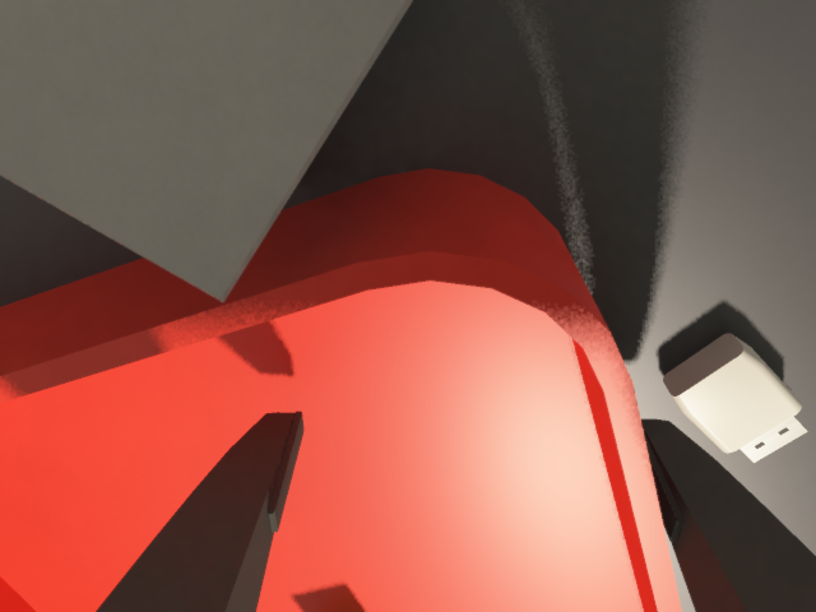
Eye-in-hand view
| end effector line-up move for the plug at x=736, y=398 | Right by 0.060 meters; up by 0.006 meters. |
| L/R of the spot at x=365, y=170 w.r.t. gripper | Left. |
| wrist frame vert delta from the tool axis to the spot at x=435, y=386 | Up by 0.003 meters. |
| gripper-frame offset to the spot at x=788, y=89 | Right by 0.057 meters; up by 0.070 meters; forward by 0.014 meters. |
